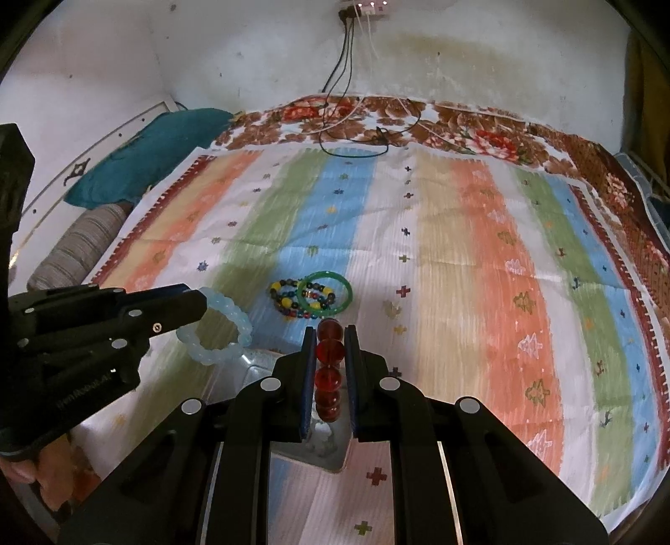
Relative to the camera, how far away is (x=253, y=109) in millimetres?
895

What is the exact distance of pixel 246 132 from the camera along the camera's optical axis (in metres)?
0.789

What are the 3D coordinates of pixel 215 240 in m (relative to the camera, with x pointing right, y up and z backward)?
(-0.221, 0.063, -0.438)

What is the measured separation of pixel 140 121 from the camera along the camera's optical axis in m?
0.740

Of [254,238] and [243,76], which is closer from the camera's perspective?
[254,238]

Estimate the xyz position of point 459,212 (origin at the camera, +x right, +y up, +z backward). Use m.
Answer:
(0.233, 0.115, -0.432)

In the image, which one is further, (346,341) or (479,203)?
(479,203)

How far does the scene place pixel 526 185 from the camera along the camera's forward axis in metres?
0.487

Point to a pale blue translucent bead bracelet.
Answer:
(217,331)

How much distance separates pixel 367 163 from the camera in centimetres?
56.9

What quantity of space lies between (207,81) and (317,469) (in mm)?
1319

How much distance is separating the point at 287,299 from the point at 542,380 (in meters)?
0.353

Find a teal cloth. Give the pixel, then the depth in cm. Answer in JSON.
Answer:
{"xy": [147, 159], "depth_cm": 60.6}

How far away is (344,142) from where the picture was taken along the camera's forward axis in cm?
67.2

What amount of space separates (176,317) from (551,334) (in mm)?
415

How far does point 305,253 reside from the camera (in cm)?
39.7

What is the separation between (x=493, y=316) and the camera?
291 mm

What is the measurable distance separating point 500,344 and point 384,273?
0.187 metres

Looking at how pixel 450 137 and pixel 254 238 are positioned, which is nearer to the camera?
pixel 254 238
